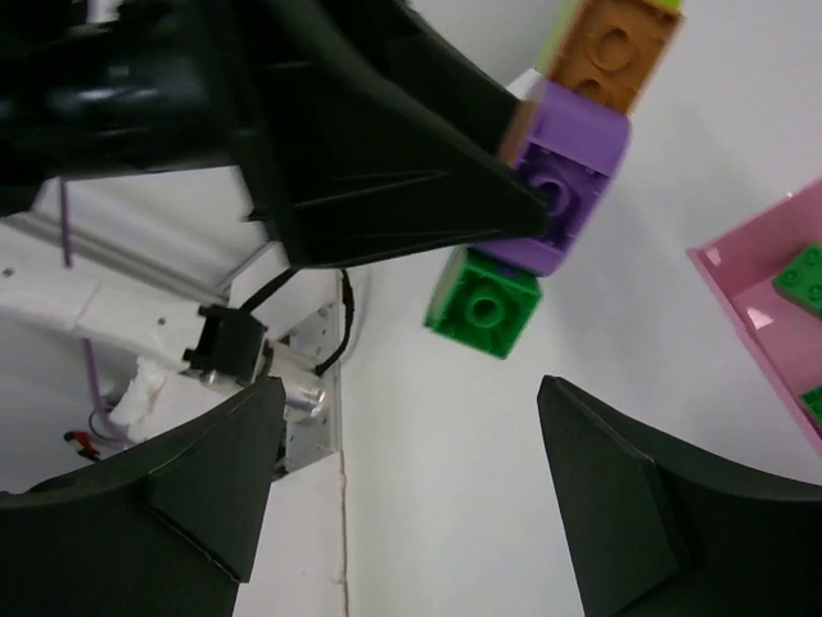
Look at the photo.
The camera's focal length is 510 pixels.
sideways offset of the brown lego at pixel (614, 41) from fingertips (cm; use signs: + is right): +6
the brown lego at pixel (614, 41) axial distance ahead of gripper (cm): 8
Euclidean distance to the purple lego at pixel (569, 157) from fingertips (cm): 9
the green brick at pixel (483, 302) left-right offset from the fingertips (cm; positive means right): +3
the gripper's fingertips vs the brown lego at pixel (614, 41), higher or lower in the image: lower
